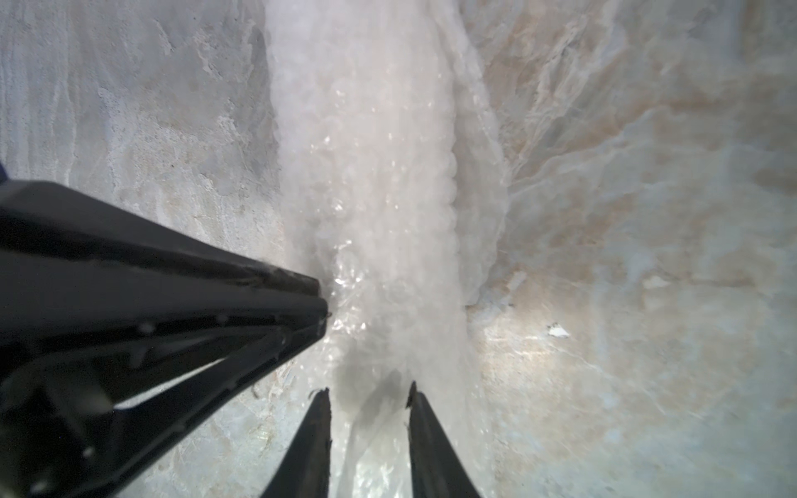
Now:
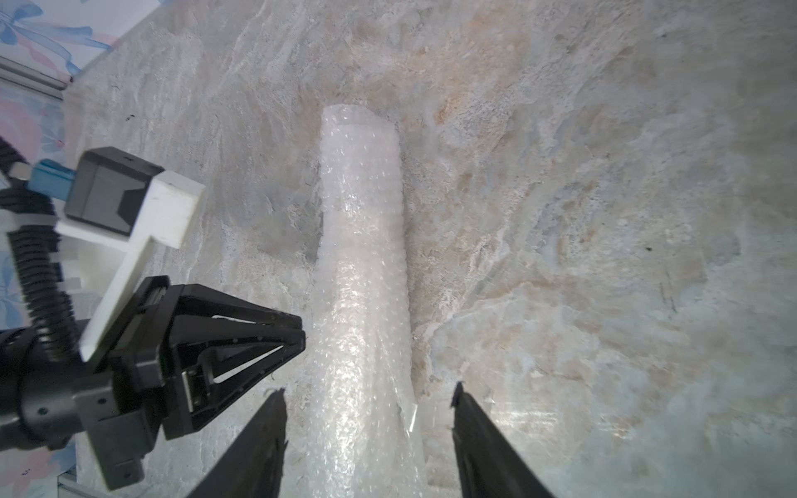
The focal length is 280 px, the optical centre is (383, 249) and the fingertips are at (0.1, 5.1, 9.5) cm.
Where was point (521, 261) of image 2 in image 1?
[650, 64]
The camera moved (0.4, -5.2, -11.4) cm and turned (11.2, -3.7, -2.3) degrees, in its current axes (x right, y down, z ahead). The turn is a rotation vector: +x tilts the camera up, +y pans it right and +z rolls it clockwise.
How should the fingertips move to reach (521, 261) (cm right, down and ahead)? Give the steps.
Same point in image 1: (650, 64)
Lens distortion: small
Without the rotation = (650, 64) rotated by (-11.2, 3.7, 2.3) degrees = (663, 136)
Parallax in x = 663 - 521 = 142 px
Pixels from centre = 663 - 383 = 280 px
Depth = (focal length * move right - pixels from centre * move ahead) / parallax = (280 * 0.4 - 280 * (-11.4)) / 142 = (112 - (-3192)) / 142 = 3304 / 142 = 23.3 cm
Right of the camera = (x - centre x) * depth / focal length = (521 - 383) * 23.3 / 280 = 11.5 cm
Down from the camera = (y - centre y) * depth / focal length = (261 - 249) * 23.3 / 280 = 1.0 cm
From the fingertips = (right, down, depth) - fingertips = (11.5, 1.0, 23.3) - (0.1, 5.1, 9.5) = (11.4, -4.1, 13.8) cm
Between the fingers? no
